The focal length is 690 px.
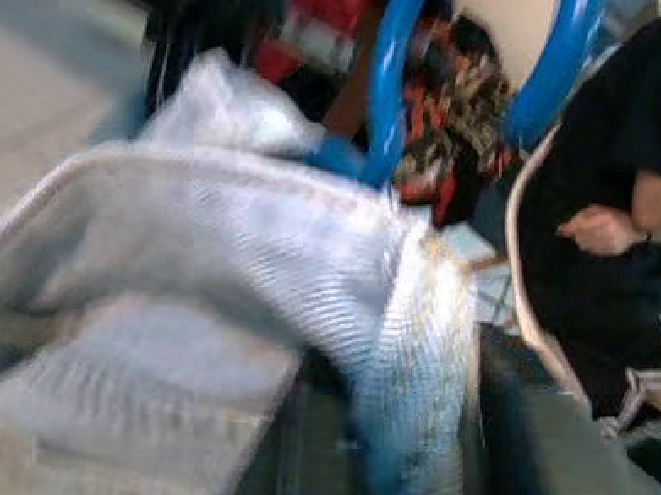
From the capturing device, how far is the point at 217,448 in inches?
4.27

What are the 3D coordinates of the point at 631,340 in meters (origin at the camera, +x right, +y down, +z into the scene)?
(0.452, 0.140, 1.008)

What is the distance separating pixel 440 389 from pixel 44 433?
8.0 cm

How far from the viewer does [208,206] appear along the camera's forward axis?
0.338ft

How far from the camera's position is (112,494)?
4.55 inches

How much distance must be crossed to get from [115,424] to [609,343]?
1027 millimetres

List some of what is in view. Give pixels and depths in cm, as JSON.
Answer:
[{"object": "fabric", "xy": [308, 294], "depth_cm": 8.7}]

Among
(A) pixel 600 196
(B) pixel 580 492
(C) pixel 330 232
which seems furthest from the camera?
(A) pixel 600 196

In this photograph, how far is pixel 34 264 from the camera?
12.8 cm

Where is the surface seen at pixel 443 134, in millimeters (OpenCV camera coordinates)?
(186, -186, 1117)

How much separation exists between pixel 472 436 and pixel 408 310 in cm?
1.6

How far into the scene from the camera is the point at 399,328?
0.08 meters

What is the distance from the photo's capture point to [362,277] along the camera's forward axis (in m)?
0.09

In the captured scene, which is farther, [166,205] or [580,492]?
[166,205]

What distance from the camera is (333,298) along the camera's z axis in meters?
0.09

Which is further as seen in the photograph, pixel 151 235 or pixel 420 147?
pixel 420 147

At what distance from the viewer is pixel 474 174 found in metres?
1.14
